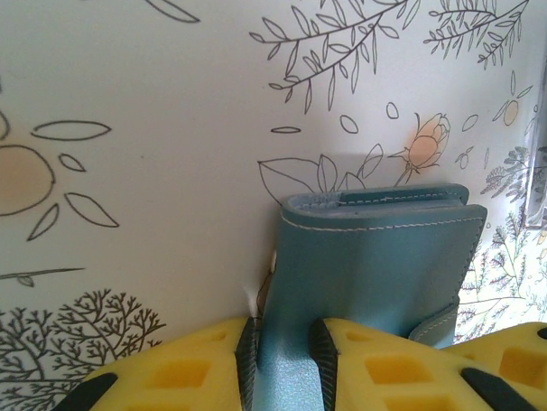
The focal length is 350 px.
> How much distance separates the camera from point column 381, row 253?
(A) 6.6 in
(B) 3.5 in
B
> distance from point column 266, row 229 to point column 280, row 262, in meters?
0.009 m
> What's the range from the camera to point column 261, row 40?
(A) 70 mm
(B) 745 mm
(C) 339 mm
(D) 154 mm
A
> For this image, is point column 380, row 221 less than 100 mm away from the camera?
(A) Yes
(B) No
A
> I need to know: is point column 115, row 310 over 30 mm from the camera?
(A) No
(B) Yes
B
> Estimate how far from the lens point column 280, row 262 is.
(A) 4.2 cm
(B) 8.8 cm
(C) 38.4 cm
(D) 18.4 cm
B
